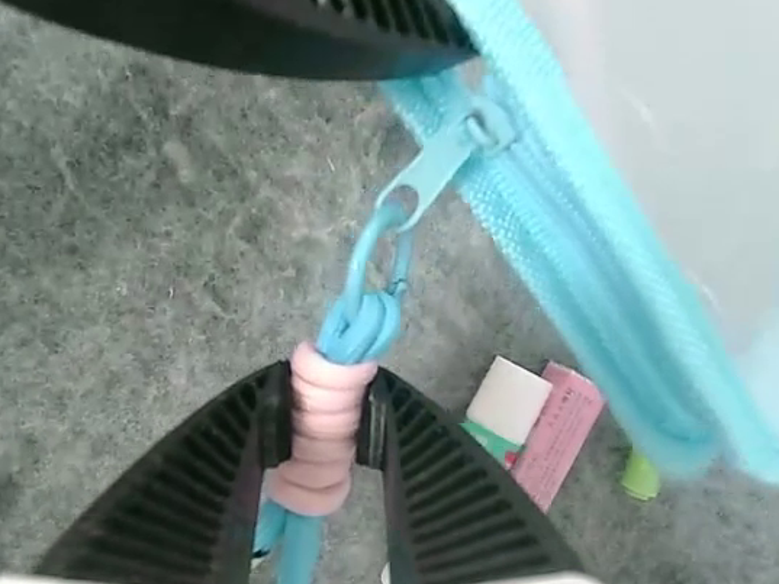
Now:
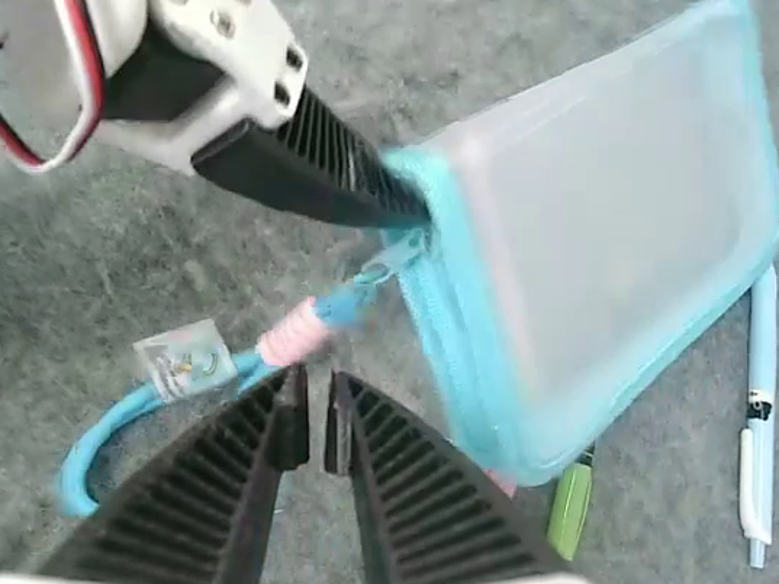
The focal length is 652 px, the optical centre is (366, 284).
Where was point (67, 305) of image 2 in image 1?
[22, 205]
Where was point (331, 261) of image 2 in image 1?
[362, 131]
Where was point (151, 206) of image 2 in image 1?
[114, 64]
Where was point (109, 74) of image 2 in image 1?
out of view
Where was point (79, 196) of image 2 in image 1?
[17, 56]
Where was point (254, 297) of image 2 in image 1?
[261, 186]
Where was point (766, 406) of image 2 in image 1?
out of view
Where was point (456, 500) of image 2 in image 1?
on the gripper
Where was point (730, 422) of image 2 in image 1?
out of view
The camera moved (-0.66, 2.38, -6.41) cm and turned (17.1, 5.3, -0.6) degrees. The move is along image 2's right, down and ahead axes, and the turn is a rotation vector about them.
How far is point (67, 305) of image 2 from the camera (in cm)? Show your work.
Match in image 1: (22, 205)
Lens distortion: small
Corrected for the turn = (22, 205) rotated by (-17.1, -5.3, 0.6) degrees = (-63, 398)
Disparity in x = -63 − 67 = -130 px
Pixels from centre = -63 − 366 = -429 px
Depth = (focal length × move right − pixels from centre × move ahead) ÷ disparity = (652 × (-0.66) − (-429) × (-6.41)) ÷ (-130) = (-430.32 − 2749.89) ÷ (-130) = -3180.21 ÷ (-130) = 24.5 cm
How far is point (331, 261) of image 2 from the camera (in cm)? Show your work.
Match in image 1: (362, 131)
Lens distortion: small
Corrected for the turn = (362, 131) rotated by (-17.1, -5.3, 0.6) degrees = (302, 328)
Disparity in y = 328 − 261 = 67 px
Pixels from centre = 328 − 284 = 44 px
Depth = (focal length × move down − pixels from centre × move ahead) ÷ disparity = (652 × 2.38 − 44 × (-6.41)) ÷ 67 = (1551.76 − (-282.04)) ÷ 67 = 1833.8 ÷ 67 = 27.4 cm
